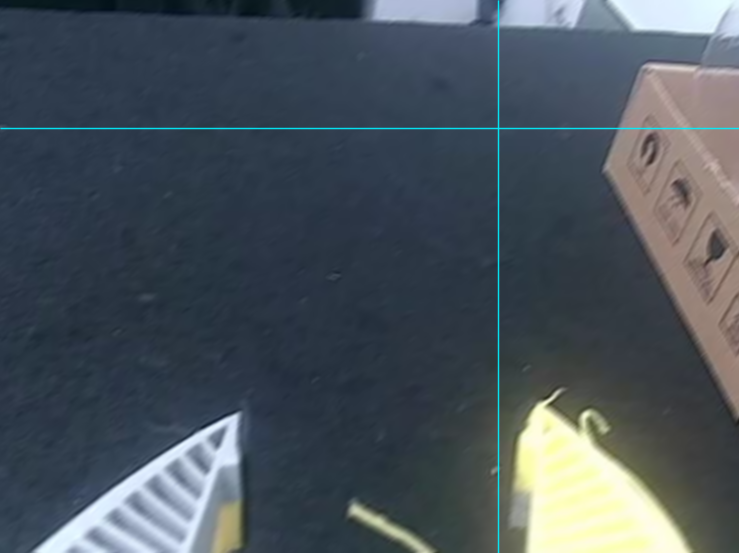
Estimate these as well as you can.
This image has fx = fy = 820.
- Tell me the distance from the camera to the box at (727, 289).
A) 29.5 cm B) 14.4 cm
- A
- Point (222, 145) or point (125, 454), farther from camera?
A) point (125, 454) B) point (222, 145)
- B
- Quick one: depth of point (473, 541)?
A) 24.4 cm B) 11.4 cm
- A
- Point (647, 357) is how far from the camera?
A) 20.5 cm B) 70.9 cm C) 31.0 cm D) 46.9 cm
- C
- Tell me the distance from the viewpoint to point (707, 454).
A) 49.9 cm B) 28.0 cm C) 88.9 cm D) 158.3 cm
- B
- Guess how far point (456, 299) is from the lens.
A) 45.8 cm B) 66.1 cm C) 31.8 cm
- C
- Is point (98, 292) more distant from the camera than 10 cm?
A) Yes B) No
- A
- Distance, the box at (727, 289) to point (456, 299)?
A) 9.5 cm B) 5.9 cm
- A
